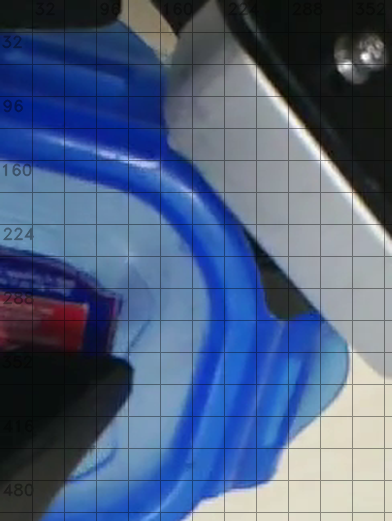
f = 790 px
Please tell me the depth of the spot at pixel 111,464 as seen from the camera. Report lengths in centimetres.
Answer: 13.4
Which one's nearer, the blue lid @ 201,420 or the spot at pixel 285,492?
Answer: blue lid @ 201,420
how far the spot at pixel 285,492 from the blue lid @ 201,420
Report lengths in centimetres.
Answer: 24.2
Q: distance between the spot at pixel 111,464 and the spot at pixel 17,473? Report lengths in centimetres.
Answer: 4.7
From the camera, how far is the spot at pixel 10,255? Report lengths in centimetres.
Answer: 11.8
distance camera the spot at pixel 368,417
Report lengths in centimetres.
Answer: 33.7
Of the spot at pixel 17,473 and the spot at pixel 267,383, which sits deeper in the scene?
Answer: spot at pixel 267,383
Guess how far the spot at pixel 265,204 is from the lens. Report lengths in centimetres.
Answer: 9.9
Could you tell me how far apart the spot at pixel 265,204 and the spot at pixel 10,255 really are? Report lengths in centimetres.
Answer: 4.1
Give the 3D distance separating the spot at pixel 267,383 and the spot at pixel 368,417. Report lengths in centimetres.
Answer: 22.0
